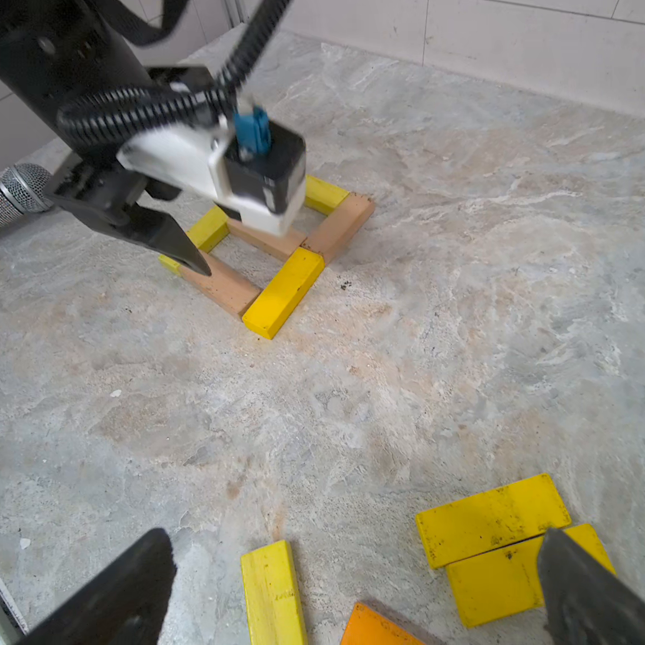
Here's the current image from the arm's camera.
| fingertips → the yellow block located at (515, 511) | 18 cm |
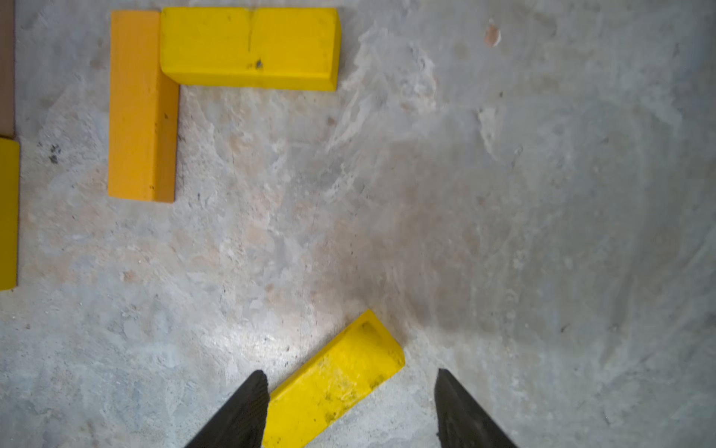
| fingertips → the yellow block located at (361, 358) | 4 cm |
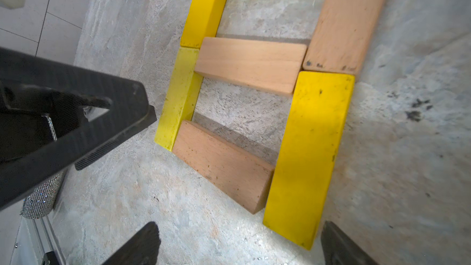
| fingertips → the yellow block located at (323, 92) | 8 cm |
